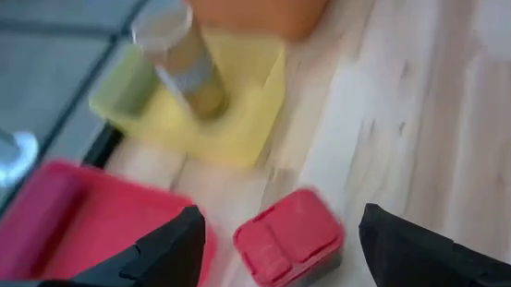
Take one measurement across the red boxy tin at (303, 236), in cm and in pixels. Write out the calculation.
Physical span ≈ 6.5 cm
Edges: (249, 271), (335, 216)
Span in the image = √((335 − 249)² + (271 − 216)²) = 102 px
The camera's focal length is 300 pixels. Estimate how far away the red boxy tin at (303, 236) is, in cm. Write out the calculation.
Distance = focal length × physical span ÷ span in the image = 300 × 6.5 ÷ 102 = 19.1 cm
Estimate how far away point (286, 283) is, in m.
0.19
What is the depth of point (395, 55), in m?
0.34
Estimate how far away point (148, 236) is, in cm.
7.9
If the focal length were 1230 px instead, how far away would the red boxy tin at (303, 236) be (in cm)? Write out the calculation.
Distance = focal length × physical span ÷ span in the image = 1230 × 6.5 ÷ 102 = 78.4 cm
